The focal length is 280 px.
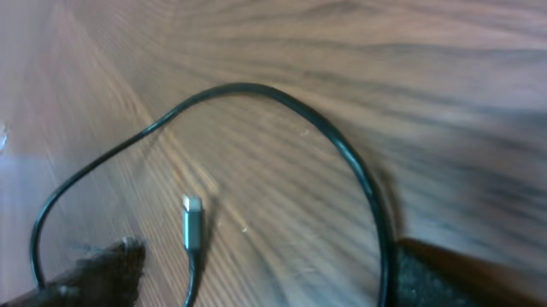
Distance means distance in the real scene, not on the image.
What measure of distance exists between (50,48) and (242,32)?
48.2 cm

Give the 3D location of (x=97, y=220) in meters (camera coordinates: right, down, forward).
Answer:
(-0.158, 0.062, 0.250)

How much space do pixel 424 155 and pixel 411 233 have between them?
2.8 cm

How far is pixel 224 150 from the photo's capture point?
16.4 centimetres

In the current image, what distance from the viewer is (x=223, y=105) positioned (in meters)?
0.171

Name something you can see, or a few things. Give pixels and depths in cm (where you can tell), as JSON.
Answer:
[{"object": "plug", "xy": [190, 223], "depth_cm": 16.1}, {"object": "cable", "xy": [257, 88]}]

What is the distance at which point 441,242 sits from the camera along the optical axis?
0.302ft

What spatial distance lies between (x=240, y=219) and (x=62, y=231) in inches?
10.35

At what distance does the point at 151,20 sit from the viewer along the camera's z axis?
0.827 feet

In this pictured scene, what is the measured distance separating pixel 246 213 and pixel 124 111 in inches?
6.98

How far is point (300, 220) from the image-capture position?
126mm

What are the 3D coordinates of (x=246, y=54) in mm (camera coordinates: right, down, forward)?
(-15, -59, 166)

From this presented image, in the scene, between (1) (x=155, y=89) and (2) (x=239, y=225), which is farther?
(1) (x=155, y=89)

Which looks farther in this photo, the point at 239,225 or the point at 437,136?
the point at 239,225

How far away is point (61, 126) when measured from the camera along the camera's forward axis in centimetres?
36.2

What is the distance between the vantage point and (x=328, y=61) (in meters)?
0.131

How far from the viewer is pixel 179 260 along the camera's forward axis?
171mm
